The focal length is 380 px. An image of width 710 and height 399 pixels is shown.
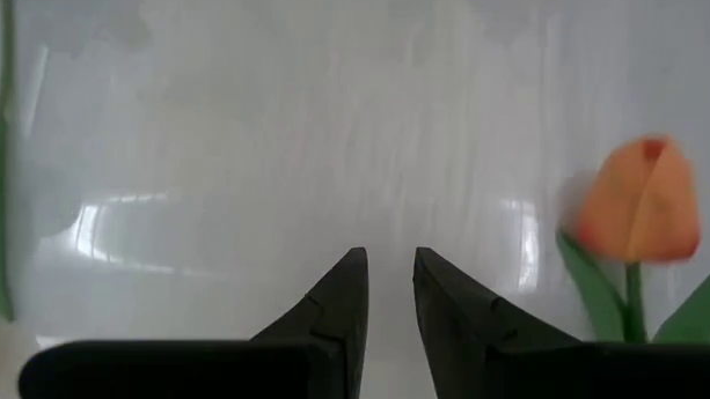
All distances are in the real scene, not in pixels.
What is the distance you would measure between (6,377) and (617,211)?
291mm

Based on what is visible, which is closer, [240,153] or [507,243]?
[507,243]

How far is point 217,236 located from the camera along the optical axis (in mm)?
185

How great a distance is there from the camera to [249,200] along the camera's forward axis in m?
0.185

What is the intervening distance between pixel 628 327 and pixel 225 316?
166mm

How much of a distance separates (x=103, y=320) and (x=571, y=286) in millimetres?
220

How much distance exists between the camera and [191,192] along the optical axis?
0.193 m

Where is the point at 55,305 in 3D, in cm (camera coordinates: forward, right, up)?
(19.6, -15.9, -5.6)

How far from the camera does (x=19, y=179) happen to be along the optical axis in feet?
0.717

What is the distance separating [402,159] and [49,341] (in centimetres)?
20.4

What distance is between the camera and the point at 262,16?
207 millimetres

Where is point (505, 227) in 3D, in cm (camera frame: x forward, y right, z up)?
(15.7, 6.4, -1.2)

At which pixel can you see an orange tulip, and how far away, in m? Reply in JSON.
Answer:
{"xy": [641, 202], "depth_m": 0.116}

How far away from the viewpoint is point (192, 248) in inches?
7.35

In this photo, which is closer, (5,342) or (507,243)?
(507,243)

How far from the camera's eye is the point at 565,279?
148 mm

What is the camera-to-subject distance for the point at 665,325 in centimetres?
13.6
